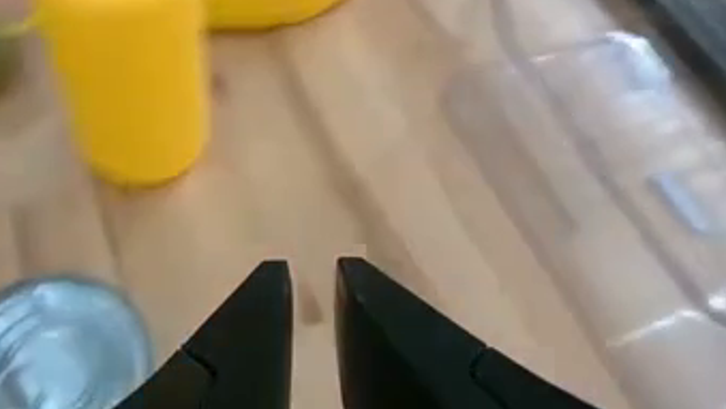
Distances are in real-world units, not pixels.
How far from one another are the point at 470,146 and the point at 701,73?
0.160 m

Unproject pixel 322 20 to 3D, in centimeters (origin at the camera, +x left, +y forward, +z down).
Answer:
(2.6, 43.3, -11.5)

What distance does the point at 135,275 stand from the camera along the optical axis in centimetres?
32.9

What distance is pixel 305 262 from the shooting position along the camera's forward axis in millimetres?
349

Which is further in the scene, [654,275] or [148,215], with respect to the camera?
[654,275]

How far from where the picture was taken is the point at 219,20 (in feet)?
1.321

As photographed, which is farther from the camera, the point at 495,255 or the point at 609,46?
the point at 609,46

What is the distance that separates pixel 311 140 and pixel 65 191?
0.135 m

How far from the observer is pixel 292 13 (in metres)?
0.415

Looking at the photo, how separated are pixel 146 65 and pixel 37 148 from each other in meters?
0.118

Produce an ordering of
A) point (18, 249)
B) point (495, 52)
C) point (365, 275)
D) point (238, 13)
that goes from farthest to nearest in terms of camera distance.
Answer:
1. point (495, 52)
2. point (238, 13)
3. point (18, 249)
4. point (365, 275)

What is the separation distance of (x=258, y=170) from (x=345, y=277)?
0.277 metres

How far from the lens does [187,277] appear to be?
1.093 ft

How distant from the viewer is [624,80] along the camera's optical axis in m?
0.442

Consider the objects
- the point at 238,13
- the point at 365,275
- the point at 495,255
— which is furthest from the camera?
the point at 238,13

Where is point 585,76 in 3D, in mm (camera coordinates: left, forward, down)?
(-132, 440, -78)

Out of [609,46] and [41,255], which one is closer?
[41,255]

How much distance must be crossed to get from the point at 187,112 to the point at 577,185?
21.3cm

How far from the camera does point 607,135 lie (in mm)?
418

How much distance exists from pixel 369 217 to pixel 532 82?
140mm

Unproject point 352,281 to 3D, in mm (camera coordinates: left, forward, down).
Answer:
(2, 98, 11)

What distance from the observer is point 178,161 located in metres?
0.348

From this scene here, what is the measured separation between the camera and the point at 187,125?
332 millimetres
